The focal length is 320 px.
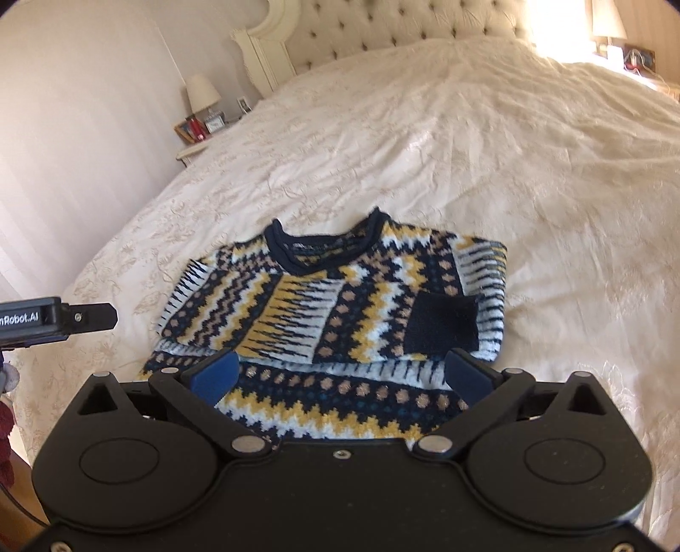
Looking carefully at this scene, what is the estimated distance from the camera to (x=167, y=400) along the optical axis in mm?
70

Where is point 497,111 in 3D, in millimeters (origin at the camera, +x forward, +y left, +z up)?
(607, -360, 394)

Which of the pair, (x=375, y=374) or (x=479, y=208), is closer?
(x=375, y=374)

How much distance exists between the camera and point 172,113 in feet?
5.38

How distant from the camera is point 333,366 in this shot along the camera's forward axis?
0.29 metres

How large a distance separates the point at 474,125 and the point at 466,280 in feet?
1.49

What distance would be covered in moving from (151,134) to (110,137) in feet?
0.99

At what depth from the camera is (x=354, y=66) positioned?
1188 millimetres

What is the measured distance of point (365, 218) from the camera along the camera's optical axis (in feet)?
1.40

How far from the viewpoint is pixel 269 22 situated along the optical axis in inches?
50.99

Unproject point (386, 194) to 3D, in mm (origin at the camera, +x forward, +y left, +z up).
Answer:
(458, -63, 127)

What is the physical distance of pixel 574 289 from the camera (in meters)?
0.25

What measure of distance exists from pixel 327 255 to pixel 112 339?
0.40 metres

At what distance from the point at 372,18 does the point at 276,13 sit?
20.90 inches

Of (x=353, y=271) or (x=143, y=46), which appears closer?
(x=353, y=271)

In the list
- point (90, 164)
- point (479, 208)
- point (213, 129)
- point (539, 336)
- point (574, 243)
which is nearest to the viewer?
point (539, 336)

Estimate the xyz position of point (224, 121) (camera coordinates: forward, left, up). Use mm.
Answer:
(1757, 766, 1016)

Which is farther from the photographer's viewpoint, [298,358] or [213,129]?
[213,129]

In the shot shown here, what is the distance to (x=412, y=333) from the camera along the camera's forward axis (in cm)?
26.9

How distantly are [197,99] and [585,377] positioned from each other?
216.9cm

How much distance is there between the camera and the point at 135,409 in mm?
63

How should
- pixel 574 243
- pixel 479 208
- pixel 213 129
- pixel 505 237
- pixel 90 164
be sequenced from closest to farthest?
1. pixel 574 243
2. pixel 505 237
3. pixel 479 208
4. pixel 90 164
5. pixel 213 129

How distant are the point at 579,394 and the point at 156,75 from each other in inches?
90.40
